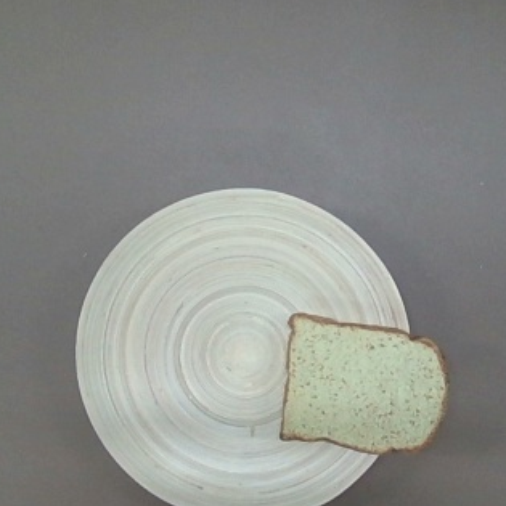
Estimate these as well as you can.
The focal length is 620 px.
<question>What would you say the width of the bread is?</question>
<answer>About 5.5 in.</answer>
